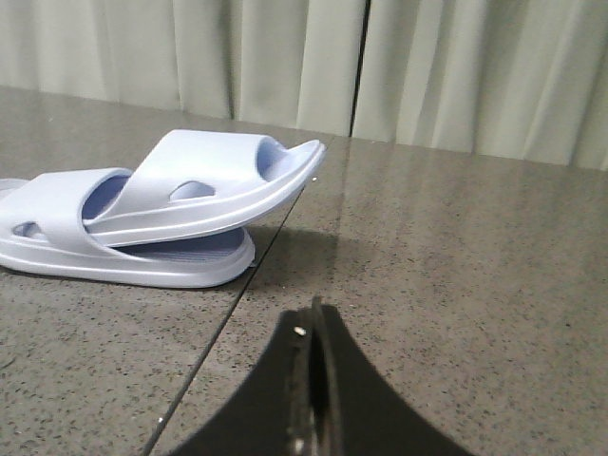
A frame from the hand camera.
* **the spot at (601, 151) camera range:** 27.1 in
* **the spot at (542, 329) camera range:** 13.4 in
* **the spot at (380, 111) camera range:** 28.3 in
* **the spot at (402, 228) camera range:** 18.6 in
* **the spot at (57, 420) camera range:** 9.6 in
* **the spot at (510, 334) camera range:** 13.1 in
